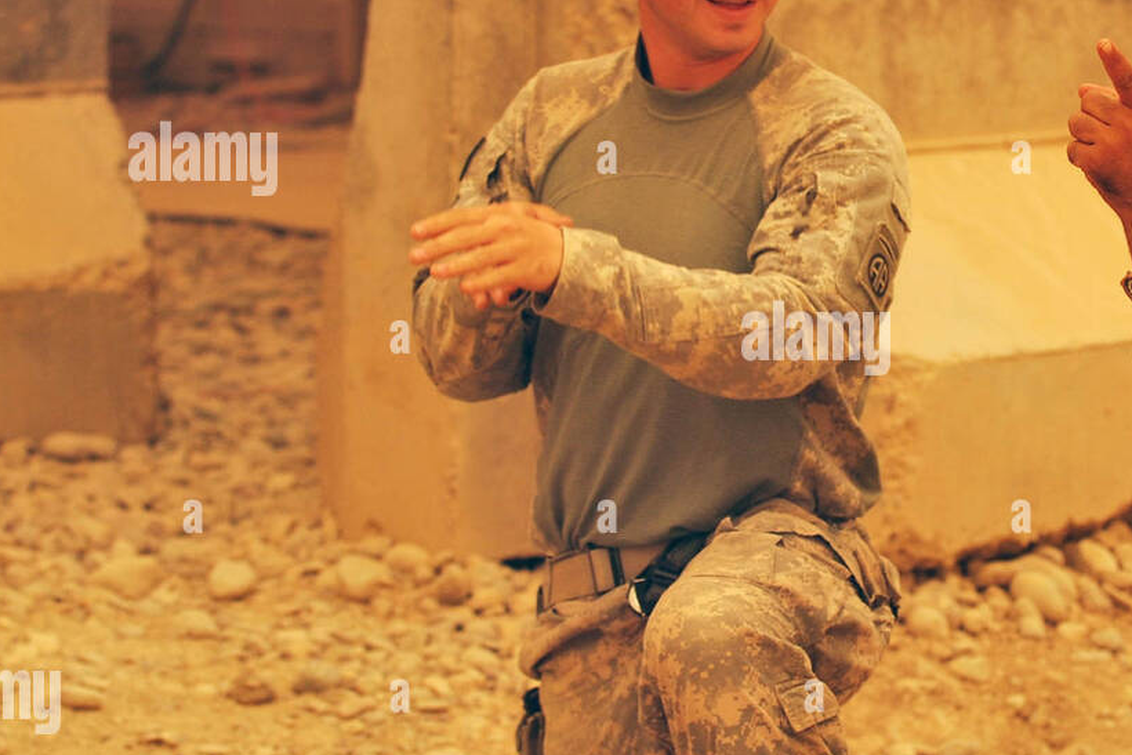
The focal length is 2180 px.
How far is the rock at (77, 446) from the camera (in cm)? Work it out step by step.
Edge pixels: (39, 444), (117, 451)
Real span: about 21.9 cm
Apparent span = sqrt((117 - 39)^2 + (451 - 444)^2) = 78 px
Distance from the camera = focal length * real span / apparent span = 2180 * 21.9 / 78 = 612.1 cm
